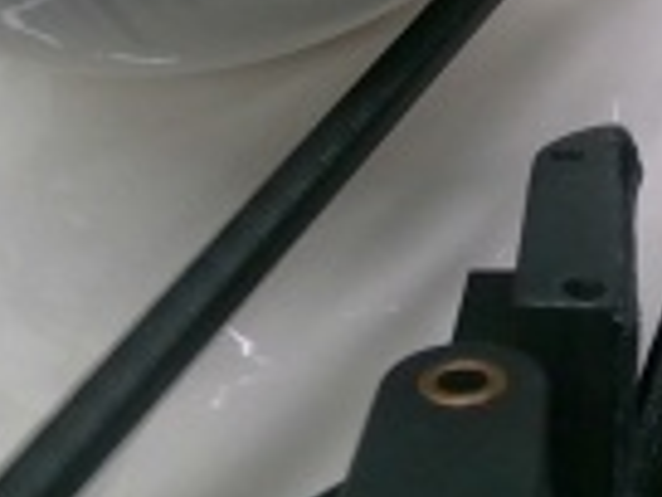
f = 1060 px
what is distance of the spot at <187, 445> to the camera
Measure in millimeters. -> roughly 136 mm
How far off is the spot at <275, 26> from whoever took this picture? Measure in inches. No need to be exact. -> roughly 5 in
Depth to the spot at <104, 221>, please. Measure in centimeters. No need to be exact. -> roughly 16 cm
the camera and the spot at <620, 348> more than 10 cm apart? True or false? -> false
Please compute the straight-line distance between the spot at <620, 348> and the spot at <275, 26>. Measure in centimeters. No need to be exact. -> roughly 6 cm
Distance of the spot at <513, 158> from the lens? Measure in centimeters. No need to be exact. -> roughly 14 cm
